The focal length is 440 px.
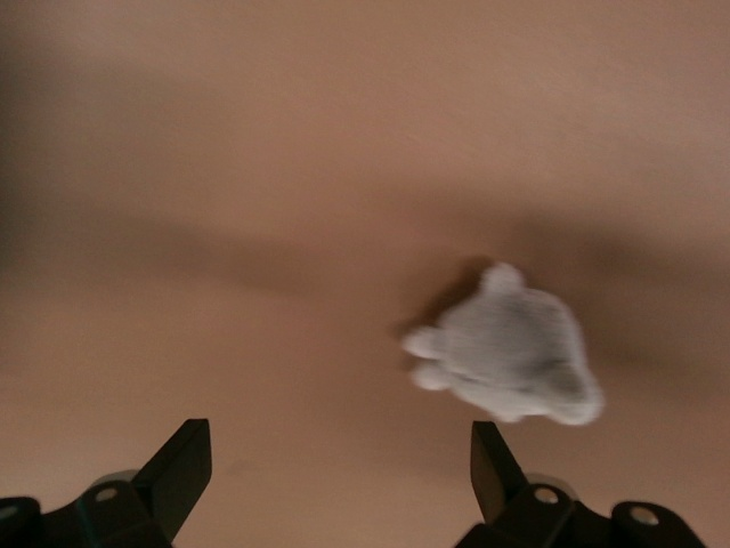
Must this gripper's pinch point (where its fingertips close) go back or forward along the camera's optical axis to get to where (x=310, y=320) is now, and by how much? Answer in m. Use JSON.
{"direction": "forward", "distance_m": 0.155}

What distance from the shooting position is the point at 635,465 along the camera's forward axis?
390mm

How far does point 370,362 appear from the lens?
1.099 ft

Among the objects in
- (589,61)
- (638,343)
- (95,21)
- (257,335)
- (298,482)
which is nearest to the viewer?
(95,21)

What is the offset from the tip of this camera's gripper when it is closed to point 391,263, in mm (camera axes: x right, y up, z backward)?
(26, 73, -143)

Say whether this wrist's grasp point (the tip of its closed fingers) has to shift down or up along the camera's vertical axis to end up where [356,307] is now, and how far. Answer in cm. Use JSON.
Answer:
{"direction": "up", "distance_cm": 4.2}

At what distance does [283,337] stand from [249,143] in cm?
13.6

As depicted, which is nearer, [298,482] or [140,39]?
[140,39]

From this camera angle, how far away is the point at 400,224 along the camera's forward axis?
11.74 inches

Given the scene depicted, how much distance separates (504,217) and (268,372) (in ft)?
0.67

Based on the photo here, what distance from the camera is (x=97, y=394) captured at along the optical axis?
33.0 cm

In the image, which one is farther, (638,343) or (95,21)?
(638,343)

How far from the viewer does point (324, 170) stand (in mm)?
282

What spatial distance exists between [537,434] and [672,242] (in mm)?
183

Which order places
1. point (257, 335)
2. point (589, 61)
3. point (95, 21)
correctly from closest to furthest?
1. point (95, 21)
2. point (589, 61)
3. point (257, 335)

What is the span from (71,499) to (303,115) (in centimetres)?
36.3

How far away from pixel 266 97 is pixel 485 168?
0.14 m

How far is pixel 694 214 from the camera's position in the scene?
0.31 metres

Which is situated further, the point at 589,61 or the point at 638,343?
the point at 638,343

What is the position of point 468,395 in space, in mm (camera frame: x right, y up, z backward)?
(65, -76, -289)

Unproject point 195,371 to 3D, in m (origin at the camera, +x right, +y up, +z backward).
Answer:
(-0.129, -0.069, -0.328)

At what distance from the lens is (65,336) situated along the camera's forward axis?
312 millimetres

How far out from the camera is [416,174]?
28.7 cm

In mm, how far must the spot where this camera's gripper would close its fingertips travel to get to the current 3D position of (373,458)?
222

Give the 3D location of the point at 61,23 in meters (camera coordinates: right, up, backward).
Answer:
(-0.171, 0.142, -0.245)

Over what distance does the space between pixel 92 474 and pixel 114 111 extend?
0.28 metres

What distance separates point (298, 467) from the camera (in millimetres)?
367
